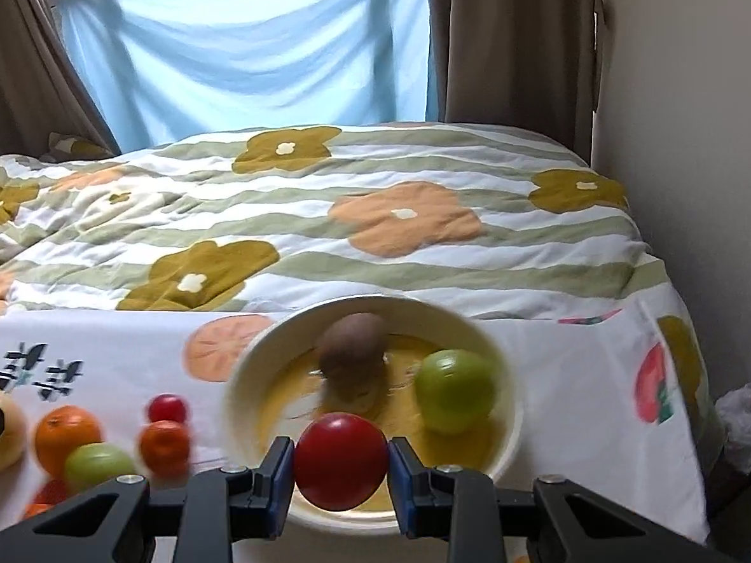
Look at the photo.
Input: the depth at the white printed cloth in cm?
Output: 33.3 cm.
Input: How wide does the green apple measure in cm?
Output: Best guess: 5.5 cm.
Input: What depth does the camera see the green apple at in cm?
Output: Roughly 28.3 cm.
Input: Report the point-to-point distance between the cream bowl at [512, 429] and the small red tomato at [167, 408]. (in cm)
Output: roughly 23.9 cm
Input: Please determine how far apart the brown kiwi at [353, 349] and the small tangerine at [165, 448] are. (in cm)
Output: Close to 14.6 cm.
